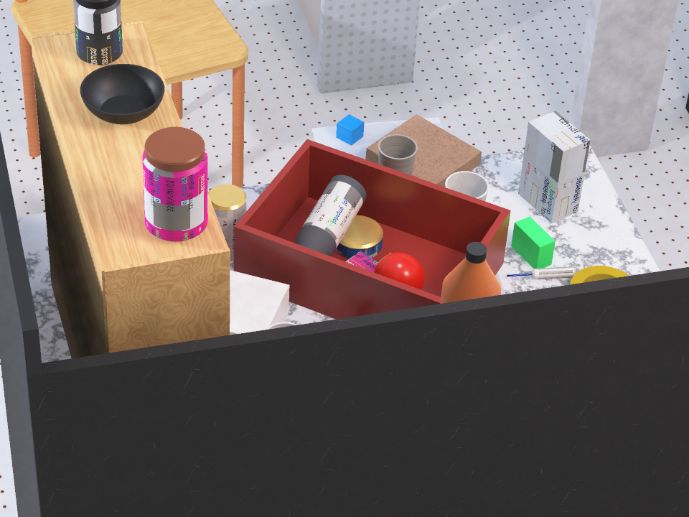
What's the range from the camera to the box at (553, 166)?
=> 3.16 m
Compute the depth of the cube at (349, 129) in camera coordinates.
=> 3.34 m
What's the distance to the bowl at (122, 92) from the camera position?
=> 2.62 m
